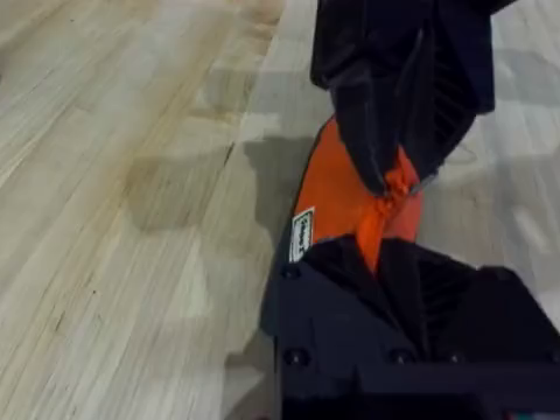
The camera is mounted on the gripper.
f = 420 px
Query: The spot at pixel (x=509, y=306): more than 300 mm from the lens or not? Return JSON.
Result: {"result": false}
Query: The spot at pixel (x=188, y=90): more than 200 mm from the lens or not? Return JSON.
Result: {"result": true}
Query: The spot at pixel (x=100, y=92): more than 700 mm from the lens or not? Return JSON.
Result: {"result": false}
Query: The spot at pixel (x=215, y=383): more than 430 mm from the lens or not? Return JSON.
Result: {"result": false}
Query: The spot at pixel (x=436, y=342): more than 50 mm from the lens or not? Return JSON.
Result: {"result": true}
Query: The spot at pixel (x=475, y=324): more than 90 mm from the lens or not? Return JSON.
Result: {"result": true}
